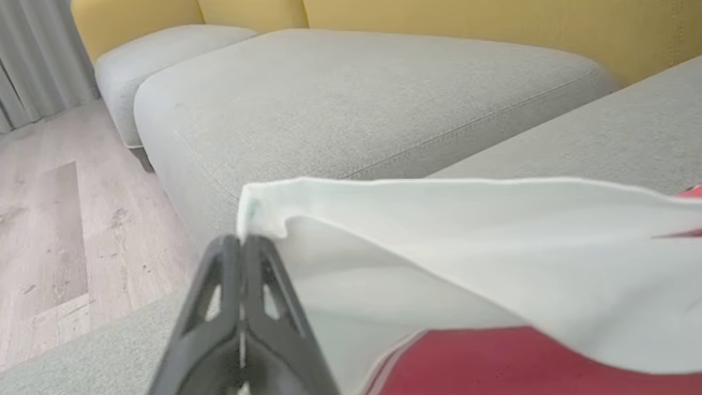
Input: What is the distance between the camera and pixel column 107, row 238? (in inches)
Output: 51.9
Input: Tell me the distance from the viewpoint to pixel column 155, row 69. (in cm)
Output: 156.7
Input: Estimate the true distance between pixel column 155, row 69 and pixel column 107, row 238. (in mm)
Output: 574
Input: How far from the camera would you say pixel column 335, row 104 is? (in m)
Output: 0.728
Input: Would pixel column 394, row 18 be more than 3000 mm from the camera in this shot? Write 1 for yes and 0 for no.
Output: 0
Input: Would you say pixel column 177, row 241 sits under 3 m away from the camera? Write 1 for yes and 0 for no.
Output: 1
